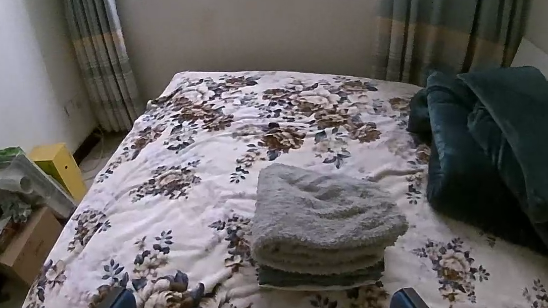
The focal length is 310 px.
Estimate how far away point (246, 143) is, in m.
1.141
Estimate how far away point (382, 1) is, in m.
1.296
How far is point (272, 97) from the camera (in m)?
1.371
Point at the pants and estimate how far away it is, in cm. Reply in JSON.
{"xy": [322, 226], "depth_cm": 60.1}
